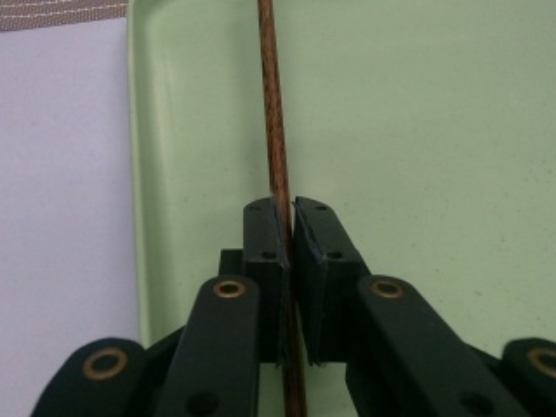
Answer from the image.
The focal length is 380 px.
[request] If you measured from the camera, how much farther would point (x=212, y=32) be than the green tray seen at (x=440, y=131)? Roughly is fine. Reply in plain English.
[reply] It's 3 cm farther away.
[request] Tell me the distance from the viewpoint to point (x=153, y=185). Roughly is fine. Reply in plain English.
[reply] Around 13 cm.
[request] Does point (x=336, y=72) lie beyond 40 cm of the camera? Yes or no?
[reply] No.
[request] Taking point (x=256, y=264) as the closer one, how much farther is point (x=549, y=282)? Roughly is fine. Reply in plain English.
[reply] That's about 4 cm.
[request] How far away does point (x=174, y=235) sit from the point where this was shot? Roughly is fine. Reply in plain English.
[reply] About 12 cm from the camera.
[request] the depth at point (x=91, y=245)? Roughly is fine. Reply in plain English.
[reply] It's about 12 cm away.
